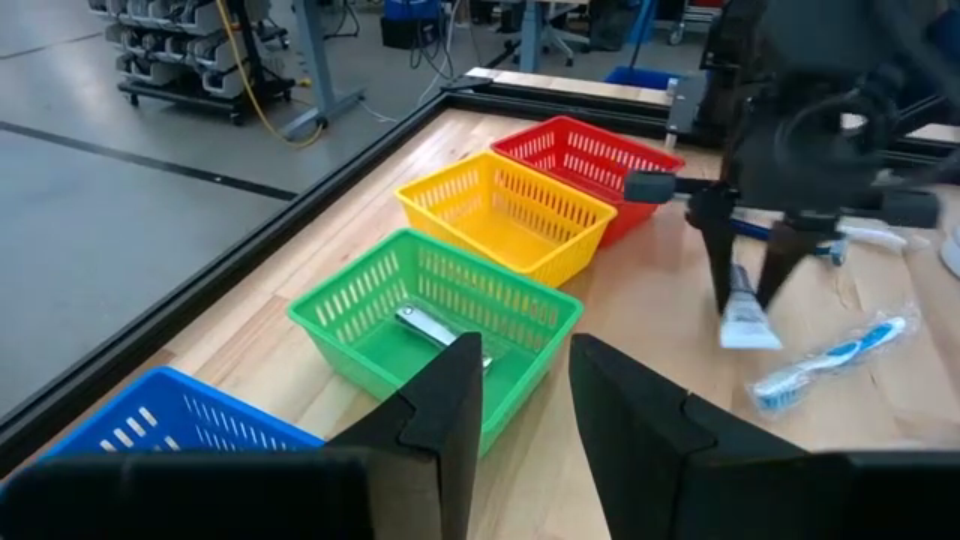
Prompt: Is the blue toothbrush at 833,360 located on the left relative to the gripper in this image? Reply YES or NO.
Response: NO

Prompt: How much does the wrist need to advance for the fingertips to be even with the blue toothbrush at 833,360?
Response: about 19.4 cm

